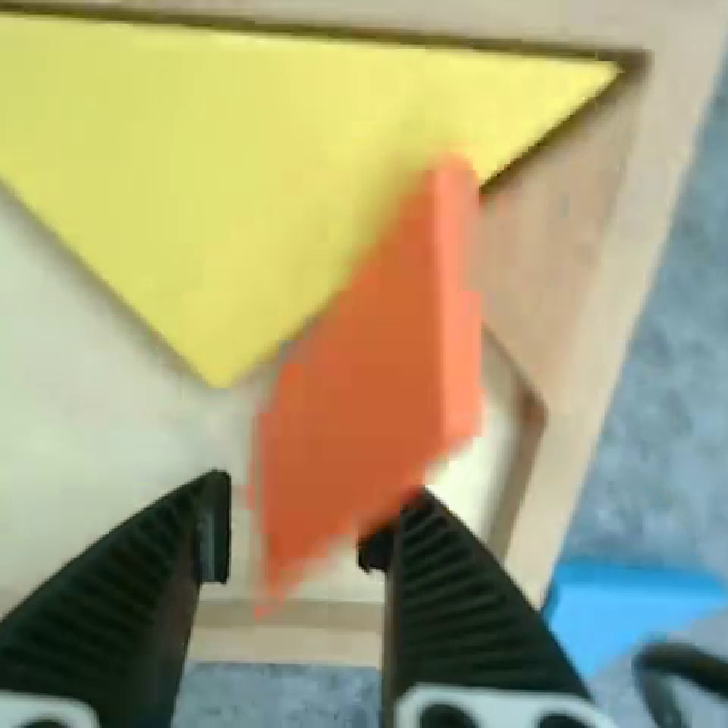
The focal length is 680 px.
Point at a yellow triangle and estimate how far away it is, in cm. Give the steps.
Location: (208, 184)
Edge pixels: (197, 372), (223, 30)
Apparent size = √((223 - 197)² + (372 - 30)²) = 343 px
Real size ≈ 4.1 cm
Distance from the camera = focal length × real size / apparent size = 680 × 4.1 / 343 = 8.1 cm
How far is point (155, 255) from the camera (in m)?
0.083
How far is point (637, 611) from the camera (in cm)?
11.8
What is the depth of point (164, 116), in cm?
7.6
